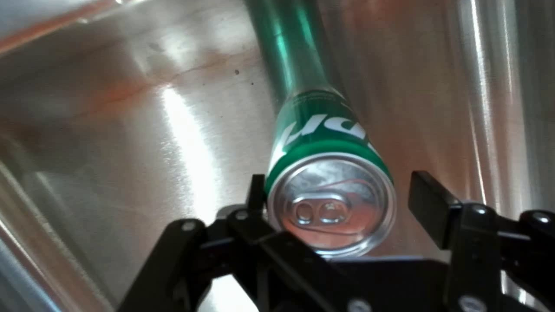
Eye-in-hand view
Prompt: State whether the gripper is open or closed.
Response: The gripper is open.

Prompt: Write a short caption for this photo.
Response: Green drink can in a shiny metal container

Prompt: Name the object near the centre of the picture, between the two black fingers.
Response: It is a green drink can with a silver top.

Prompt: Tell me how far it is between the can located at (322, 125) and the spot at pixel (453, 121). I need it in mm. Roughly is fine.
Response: 113

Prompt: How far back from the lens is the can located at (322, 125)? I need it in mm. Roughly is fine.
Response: 153

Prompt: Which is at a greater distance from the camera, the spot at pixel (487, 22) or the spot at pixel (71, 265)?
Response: spot at pixel (71, 265)

